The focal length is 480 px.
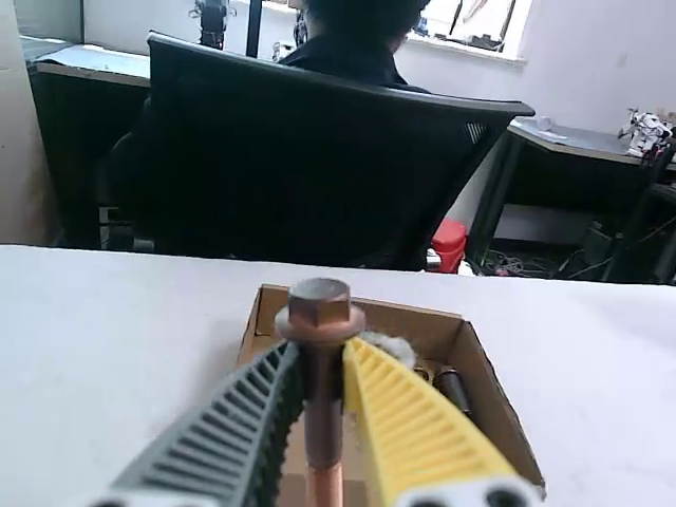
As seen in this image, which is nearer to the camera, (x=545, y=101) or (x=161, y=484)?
(x=161, y=484)

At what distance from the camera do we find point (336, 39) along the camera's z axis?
1.991 feet

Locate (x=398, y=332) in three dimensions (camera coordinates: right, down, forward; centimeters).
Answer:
(4.7, 6.0, 36.5)

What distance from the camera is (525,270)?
77.66 inches

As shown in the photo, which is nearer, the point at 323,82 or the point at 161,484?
the point at 161,484

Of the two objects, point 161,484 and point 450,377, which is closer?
point 161,484

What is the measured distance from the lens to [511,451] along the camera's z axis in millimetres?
266

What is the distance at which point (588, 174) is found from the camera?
1.94m

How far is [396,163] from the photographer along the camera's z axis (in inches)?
24.76

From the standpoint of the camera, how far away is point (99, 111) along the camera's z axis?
1448 mm

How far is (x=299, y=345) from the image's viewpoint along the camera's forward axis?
0.12 metres

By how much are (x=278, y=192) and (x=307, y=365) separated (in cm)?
53.1

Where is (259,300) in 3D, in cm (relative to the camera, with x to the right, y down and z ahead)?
(-5.8, 3.5, 35.0)

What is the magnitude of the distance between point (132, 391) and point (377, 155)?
41.8 centimetres

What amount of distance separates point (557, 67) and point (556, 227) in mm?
673

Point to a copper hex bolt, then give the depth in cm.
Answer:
[319,318], 11.6 cm

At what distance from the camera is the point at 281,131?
22.45 inches

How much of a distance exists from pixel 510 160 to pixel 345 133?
147.7 cm
